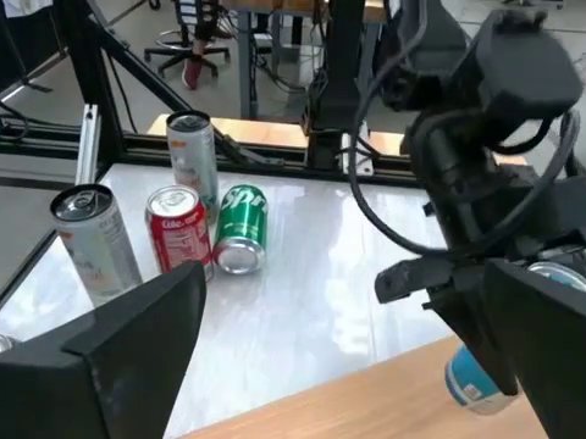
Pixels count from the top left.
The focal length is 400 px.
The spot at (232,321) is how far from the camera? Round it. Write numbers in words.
forty-six centimetres

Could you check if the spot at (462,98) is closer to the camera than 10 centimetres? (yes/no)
no

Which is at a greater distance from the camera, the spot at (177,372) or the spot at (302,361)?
the spot at (302,361)

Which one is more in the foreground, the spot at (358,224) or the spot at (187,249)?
the spot at (187,249)

